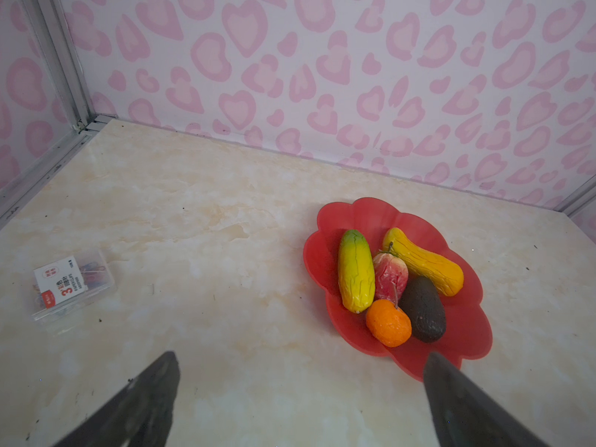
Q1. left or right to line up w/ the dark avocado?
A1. Right

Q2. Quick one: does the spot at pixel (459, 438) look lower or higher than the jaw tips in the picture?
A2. Lower

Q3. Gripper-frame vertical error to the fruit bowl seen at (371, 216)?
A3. Down: 9.0 cm

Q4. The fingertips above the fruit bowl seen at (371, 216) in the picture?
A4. No

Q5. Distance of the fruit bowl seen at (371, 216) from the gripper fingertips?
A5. 35.0 cm

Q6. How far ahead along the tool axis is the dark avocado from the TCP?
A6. 17.0 cm

